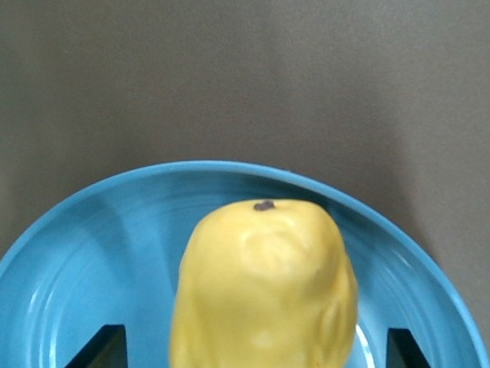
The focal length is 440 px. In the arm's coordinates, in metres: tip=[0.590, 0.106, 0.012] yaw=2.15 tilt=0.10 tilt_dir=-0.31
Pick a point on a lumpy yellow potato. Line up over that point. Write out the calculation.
Lumpy yellow potato: at (263, 317)
Going straight down, the gripper lands at: (260, 337)
Gap right in the picture ≈ 0.006 m
Gap up in the picture ≈ 0.028 m
Picture right, in the arm's axes = (cos(yaw), sin(yaw)) = (cos(2.15), sin(2.15)) = (-0.547, 0.837)
Picture up, in the arm's axes = (-sin(yaw), cos(yaw)) = (-0.837, -0.547)
Move = gap right * picture right + gap up * picture up = 0.006 * (-0.547, 0.837) + 0.028 * (-0.837, -0.547) = (-0.027, -0.010) m
Target = tip + move = (0.590, 0.106) + (-0.027, -0.010) = (0.563, 0.096) m
Distance to move = sqrt((-0.027)^2 + (-0.010)^2) = 0.029 m
Lined up before moving (within 0.02 m)? 0.029 >= 0.02, so no
